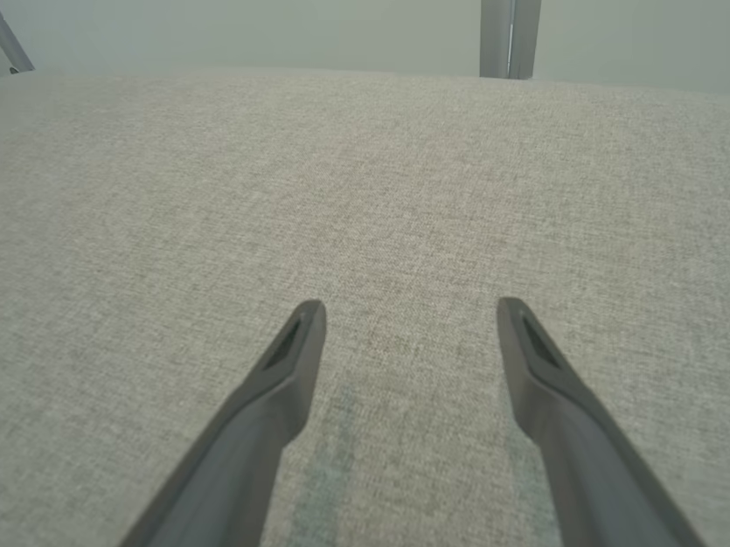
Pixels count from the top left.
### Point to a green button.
No green button visible

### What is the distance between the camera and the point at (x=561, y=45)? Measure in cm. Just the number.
50.6

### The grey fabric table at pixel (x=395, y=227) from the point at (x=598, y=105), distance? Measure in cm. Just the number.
14.0

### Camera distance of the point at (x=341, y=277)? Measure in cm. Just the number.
15.4

